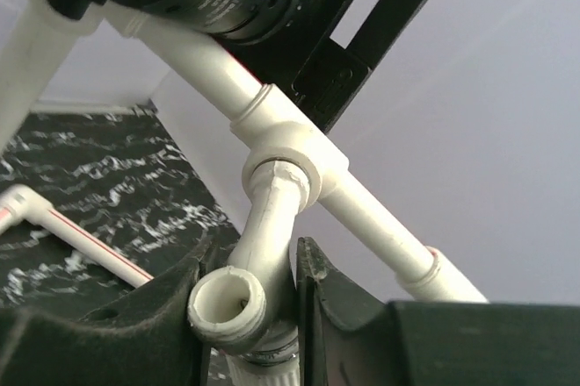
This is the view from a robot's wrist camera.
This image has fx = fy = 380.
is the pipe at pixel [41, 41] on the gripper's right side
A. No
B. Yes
A
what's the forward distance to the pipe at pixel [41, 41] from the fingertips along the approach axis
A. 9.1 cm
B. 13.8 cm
A
